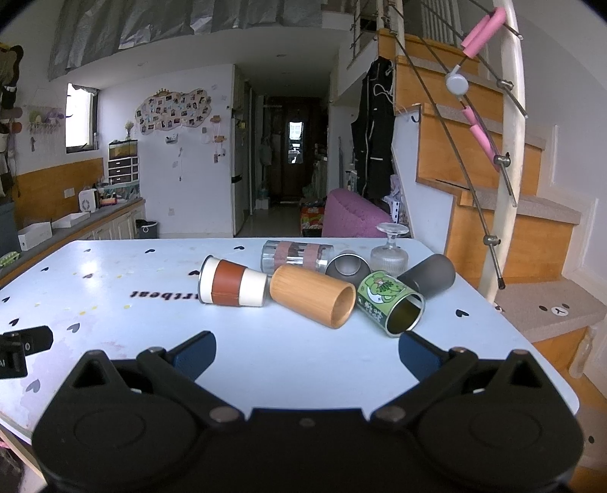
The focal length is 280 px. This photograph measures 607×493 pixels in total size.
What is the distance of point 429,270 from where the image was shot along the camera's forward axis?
465 millimetres

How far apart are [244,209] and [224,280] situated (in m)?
3.293

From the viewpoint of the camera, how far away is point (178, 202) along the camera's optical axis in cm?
283.6

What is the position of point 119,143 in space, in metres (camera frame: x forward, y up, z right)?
(2.380, 1.323, -2.085)

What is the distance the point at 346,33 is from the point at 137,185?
8.525 ft

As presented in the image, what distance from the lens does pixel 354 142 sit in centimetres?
133.5

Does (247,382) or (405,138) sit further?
(405,138)

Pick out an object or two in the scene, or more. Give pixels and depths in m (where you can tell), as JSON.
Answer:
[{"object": "clear tumbler", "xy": [296, 256]}, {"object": "dark grey cup", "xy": [431, 275], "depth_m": 0.460}, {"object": "brown band", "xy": [233, 283]}, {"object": "green printed tin", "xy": [391, 302], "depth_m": 0.363}, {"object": "white table", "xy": [288, 364], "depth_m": 0.336}, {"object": "bamboo cup", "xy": [313, 294], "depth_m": 0.397}]

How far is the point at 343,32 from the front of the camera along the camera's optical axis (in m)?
1.579

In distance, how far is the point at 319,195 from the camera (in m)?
3.736

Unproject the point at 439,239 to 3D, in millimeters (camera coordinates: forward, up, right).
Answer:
(698, 65, 346)

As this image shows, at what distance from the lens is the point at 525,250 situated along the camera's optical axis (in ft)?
2.189

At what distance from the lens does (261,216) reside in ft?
12.801

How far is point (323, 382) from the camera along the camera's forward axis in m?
0.309

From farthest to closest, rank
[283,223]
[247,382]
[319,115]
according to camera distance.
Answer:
[319,115]
[283,223]
[247,382]

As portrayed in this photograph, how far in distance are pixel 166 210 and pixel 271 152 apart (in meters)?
2.135

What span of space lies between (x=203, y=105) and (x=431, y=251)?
2774 millimetres

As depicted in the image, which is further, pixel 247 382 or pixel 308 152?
pixel 308 152
